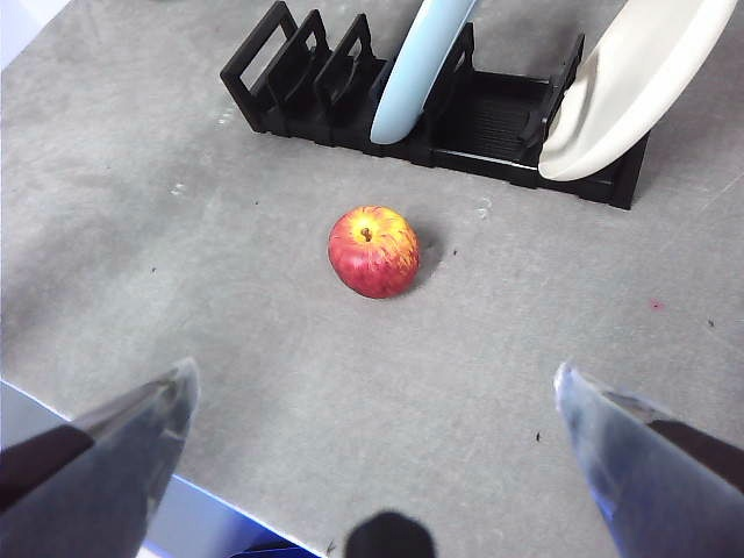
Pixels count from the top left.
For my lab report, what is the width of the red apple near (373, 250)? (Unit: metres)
0.072 m
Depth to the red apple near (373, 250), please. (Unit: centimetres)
40.0 cm
